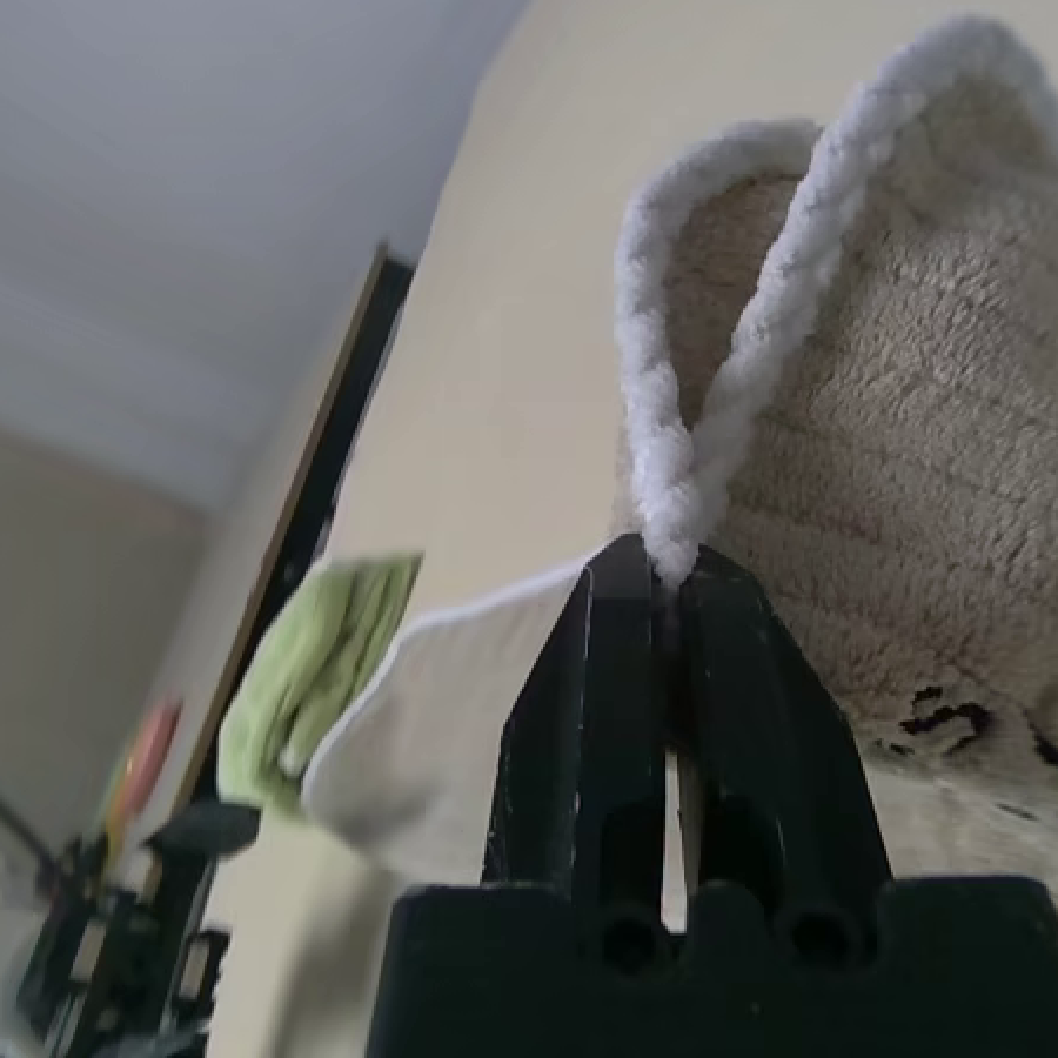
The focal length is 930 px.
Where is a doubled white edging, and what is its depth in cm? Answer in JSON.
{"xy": [682, 469], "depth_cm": 12.8}
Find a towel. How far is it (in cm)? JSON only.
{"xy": [323, 647], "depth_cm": 59.3}
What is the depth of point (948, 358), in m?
0.139
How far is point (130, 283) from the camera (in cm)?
219.0
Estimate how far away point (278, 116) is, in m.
1.782
